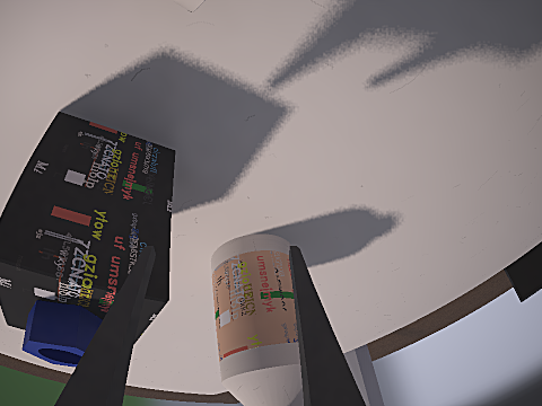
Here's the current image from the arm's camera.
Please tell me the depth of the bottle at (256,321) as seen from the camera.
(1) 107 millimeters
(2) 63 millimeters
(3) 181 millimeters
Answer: 3
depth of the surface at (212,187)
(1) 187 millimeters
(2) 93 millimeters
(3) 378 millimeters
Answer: 1
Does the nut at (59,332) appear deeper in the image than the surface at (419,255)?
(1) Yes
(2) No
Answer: 2
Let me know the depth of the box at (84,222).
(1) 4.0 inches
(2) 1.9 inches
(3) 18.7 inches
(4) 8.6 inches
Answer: 1
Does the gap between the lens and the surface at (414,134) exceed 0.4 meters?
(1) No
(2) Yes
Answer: 1
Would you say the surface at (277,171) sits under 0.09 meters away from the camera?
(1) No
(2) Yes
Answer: 1
